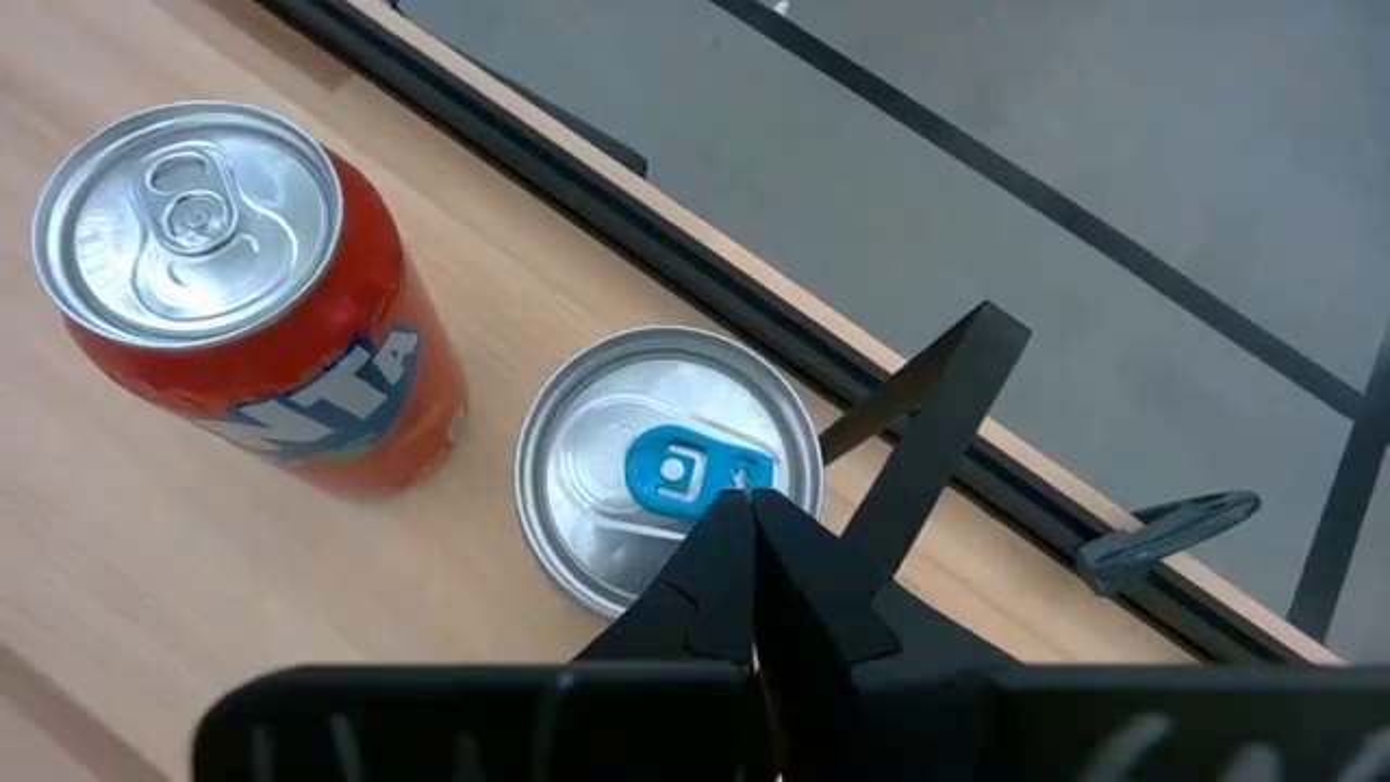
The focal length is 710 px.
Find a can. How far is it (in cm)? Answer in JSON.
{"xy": [229, 279], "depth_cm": 13.2}
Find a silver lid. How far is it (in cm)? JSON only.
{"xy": [190, 205], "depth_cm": 13.6}
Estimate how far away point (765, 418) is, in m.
0.127
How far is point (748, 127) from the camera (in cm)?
143.5
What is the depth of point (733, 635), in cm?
6.3
